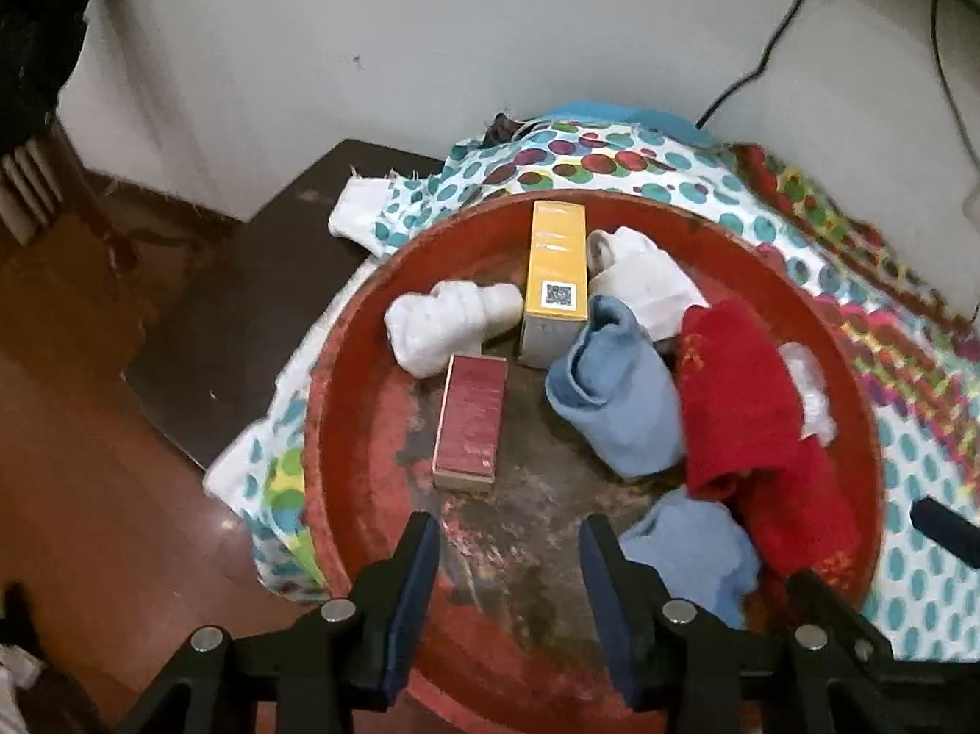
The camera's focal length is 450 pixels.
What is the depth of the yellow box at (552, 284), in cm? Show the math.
True span ≈ 3.0 cm
Edge pixels: (527, 282), (586, 288)
Span in pixels = √((586 - 527)² + (288 - 282)²) = 59 px
Distance from the camera = focal length × true span / span in pixels = 450 × 3.0 / 59 = 22.9 cm
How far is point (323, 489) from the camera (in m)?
0.180
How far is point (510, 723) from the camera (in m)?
0.148
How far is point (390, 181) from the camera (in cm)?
52.7
